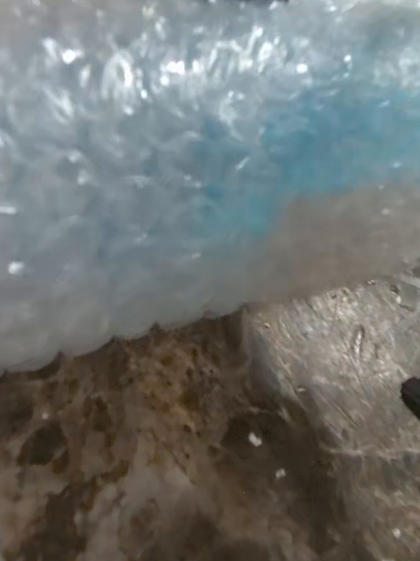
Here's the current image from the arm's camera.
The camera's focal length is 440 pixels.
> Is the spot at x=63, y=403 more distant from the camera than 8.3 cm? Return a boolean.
true
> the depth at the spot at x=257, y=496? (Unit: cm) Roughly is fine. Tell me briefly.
The spot at x=257, y=496 sits 12 cm from the camera.
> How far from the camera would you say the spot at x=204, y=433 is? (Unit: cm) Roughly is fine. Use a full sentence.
In this image, the depth of the spot at x=204, y=433 is roughly 12 cm.
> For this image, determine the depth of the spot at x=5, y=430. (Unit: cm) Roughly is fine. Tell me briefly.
The camera depth at the spot at x=5, y=430 is 11 cm.
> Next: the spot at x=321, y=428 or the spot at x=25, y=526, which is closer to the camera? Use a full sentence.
Between the spot at x=321, y=428 and the spot at x=25, y=526, the one more in the foreground is the spot at x=25, y=526.
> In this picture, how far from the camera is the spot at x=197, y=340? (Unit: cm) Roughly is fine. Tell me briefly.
The spot at x=197, y=340 is at a depth of 12 cm.
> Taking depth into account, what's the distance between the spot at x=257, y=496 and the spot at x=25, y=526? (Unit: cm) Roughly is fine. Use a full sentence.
A string stretched from the spot at x=257, y=496 to the spot at x=25, y=526 would measure 5 cm.
